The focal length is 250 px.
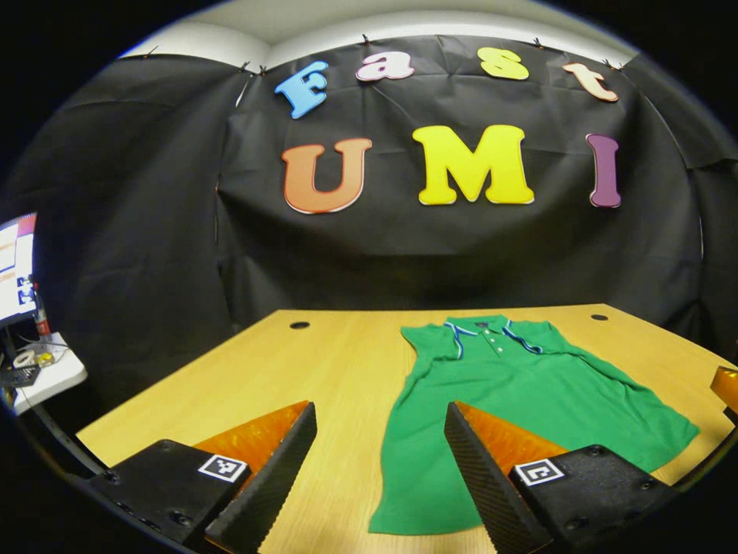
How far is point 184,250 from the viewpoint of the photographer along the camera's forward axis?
634 millimetres

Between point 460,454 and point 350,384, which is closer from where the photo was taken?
point 460,454

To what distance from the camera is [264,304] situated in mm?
810

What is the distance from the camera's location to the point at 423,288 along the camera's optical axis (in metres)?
0.712

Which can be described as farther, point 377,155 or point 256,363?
point 377,155

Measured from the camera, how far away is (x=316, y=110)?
66.9 cm

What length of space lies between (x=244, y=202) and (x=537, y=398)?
3.165 feet

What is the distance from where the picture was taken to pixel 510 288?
653mm

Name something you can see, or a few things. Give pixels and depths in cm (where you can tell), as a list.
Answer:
- green shirt (511, 393): 27.6 cm
- lit screen (6, 265)
- table (310, 370): 41.7 cm

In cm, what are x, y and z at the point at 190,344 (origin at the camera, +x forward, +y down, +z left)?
(63.5, 25.2, 59.7)

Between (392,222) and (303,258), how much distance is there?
30.4 centimetres

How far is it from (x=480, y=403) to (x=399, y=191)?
626 mm

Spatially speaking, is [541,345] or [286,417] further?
[541,345]

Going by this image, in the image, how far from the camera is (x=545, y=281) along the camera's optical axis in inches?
24.29

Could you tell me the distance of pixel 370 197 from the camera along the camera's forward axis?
2.248 feet

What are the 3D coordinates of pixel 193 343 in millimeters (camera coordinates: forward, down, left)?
(647, 251, 592)

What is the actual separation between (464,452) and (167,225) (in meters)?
0.877

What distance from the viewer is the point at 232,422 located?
255 millimetres
